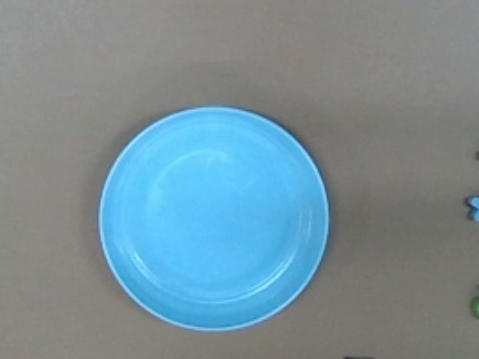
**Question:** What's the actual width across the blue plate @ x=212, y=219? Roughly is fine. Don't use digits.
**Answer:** two hundred millimetres

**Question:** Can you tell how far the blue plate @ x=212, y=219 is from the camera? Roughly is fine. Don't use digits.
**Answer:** six hundred twenty-seven millimetres

